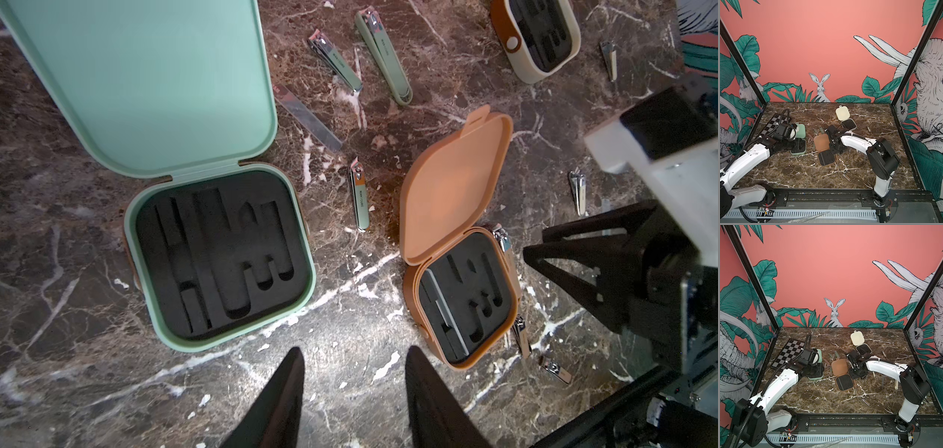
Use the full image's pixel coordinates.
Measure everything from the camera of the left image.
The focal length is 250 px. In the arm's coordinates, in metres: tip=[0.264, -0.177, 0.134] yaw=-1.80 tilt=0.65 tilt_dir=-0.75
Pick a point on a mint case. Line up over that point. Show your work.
Mint case: pixel (220, 256)
Going straight down, the gripper lands at: (305, 300)
Error right in the picture ≈ -0.058 m
Error up in the picture ≈ 0.031 m
Picture right, in the arm's axes = (cos(yaw), sin(yaw)) = (cos(-1.80), sin(-1.80)) = (-0.227, -0.974)
Picture up, in the arm's axes = (-sin(yaw), cos(yaw)) = (0.974, -0.227)
Move = error right × picture right + error up × picture up = -0.058 × (-0.227, -0.974) + 0.031 × (0.974, -0.227) = (0.043, 0.049) m
New position = tip + move = (0.264, -0.177) + (0.043, 0.049) = (0.307, -0.128) m
Length of the move = √(0.043² + 0.049²) = 0.065 m
Lined up before the move (within 0.02 m)? 0.065 ≥ 0.02, so no
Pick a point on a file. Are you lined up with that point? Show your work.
File: pixel (309, 117)
Going straight down, the gripper lands at: (305, 300)
Error right in the picture ≈ 0.003 m
Error up in the picture ≈ 0.139 m
Picture right, in the arm's axes = (cos(yaw), sin(yaw)) = (cos(-1.80), sin(-1.80)) = (-0.227, -0.974)
Picture up, in the arm's axes = (-sin(yaw), cos(yaw)) = (0.974, -0.227)
Move = error right × picture right + error up × picture up = 0.003 × (-0.227, -0.974) + 0.139 × (0.974, -0.227) = (0.135, -0.034) m
New position = tip + move = (0.264, -0.177) + (0.135, -0.034) = (0.399, -0.211) m
Length of the move = √(0.135² + (-0.034)²) = 0.139 m
Lined up (within 0.02 m)? 0.139 ≥ 0.02, so no
